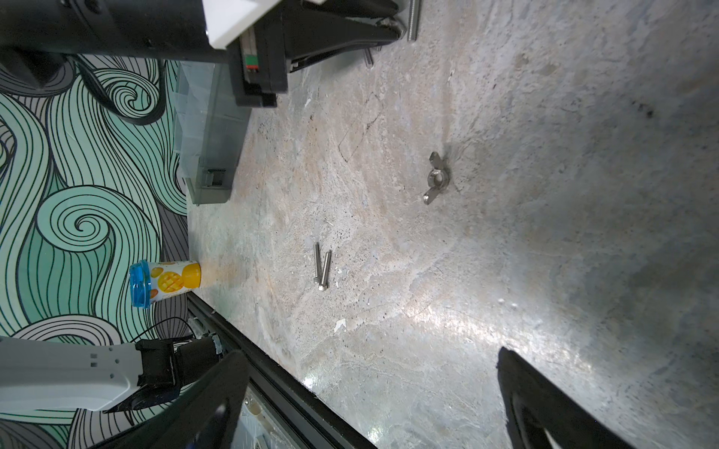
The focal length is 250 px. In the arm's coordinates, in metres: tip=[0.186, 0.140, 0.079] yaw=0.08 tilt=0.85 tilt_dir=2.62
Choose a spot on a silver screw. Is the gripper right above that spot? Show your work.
Silver screw: pixel (328, 256)
Where the gripper would land: (456, 310)
Offset right in the image ≈ -0.121 m
Offset up in the image ≈ 0.018 m
Image right, in the arm's axes = (cos(yaw), sin(yaw)) = (cos(0.08), sin(0.08)) = (0.997, 0.080)
Image up, in the arm's axes = (-sin(yaw), cos(yaw)) = (-0.080, 0.997)
Move = offset right · image right + offset up · image up = -0.121 · (0.997, 0.080) + 0.018 · (-0.080, 0.997) = (-0.122, 0.008) m
New position = tip + move = (0.186, 0.140) + (-0.122, 0.008) = (0.064, 0.148) m
Length of the move = √((-0.122)² + 0.008²) = 0.122 m
Lined up (within 0.02 m)? 0.122 ≥ 0.02, so no
